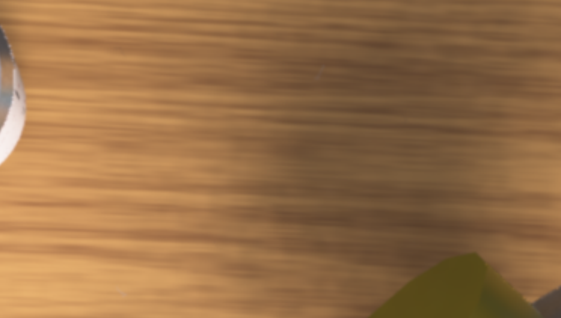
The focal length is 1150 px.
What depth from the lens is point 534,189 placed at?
0.515 metres

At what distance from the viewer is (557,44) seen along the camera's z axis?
518mm

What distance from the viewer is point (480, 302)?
375mm

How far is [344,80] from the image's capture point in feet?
1.641

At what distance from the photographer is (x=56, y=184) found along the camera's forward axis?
1.561 ft
